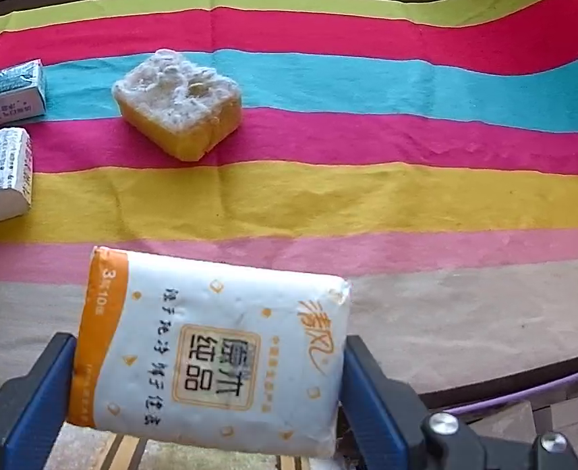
**Give me the difference in range between the surface at (350,66) and the surface at (53,242), the first being farther.**
9.8 cm.

**Find the distance between the surface at (350,66) and the surface at (75,292).**
23.2 cm.

**Need depth of the surface at (94,139) from the camera.**
21.6 cm.

